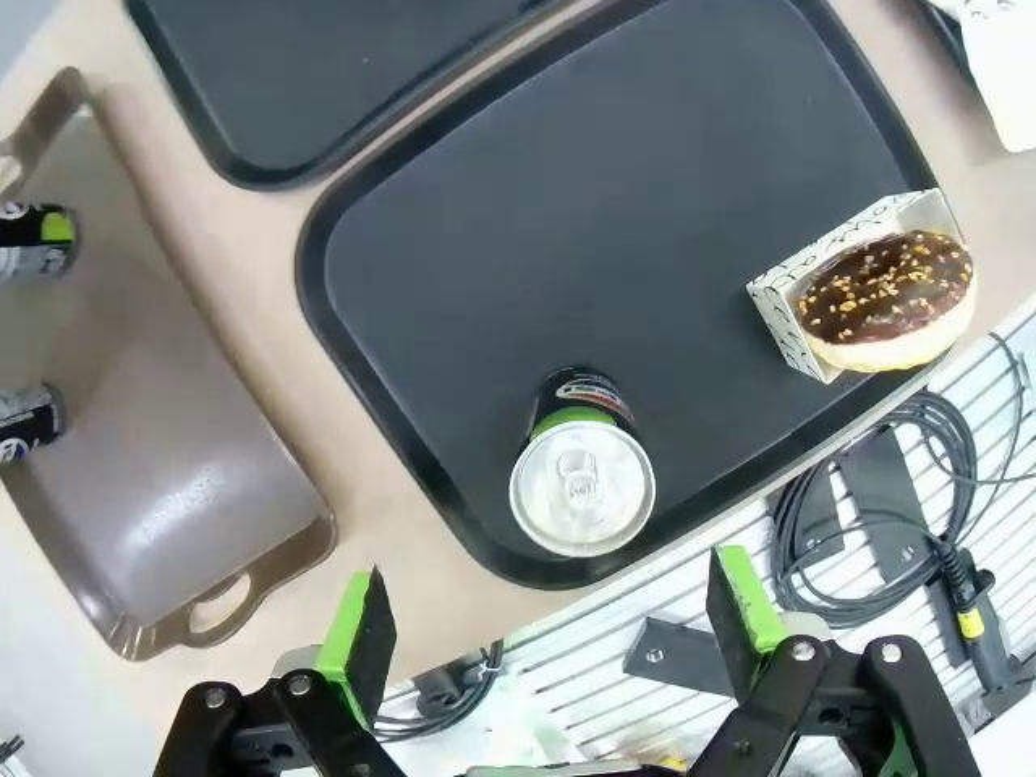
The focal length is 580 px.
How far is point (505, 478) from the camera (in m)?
0.333
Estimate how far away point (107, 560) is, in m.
0.377
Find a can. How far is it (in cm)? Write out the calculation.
Location: (580, 492)
Opposite edges: (524, 444), (655, 487)
Span in pixels = √((655 − 524)² + (487 − 444)²) = 138 px
Physical span ≈ 5.1 cm
Depth = focal length × physical span ÷ span in pixels = 580 × 5.1 ÷ 138 = 21.4 cm
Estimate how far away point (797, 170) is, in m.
0.276
